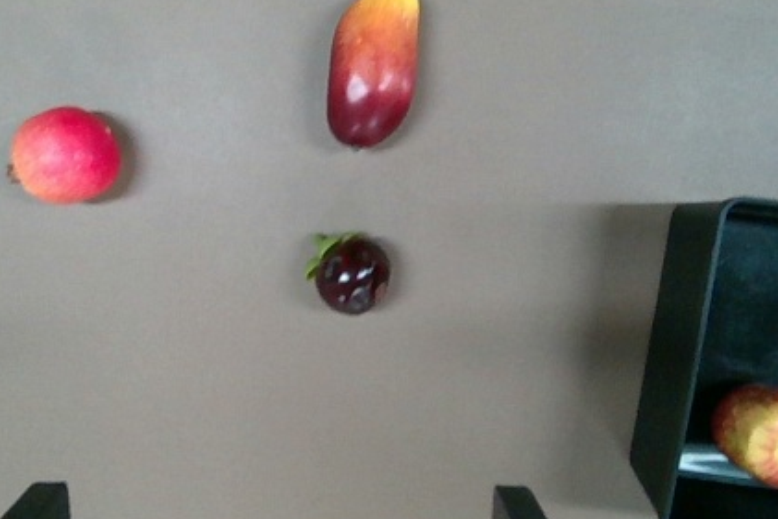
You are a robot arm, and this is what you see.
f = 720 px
### Gust hitting the apple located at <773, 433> on its centre-facing side: would it move right or left in the photo?
right

### If the photo were rotated 180 degrees, would the apple be to the right or left of the small dark purple fruit located at <350, 263>?
left

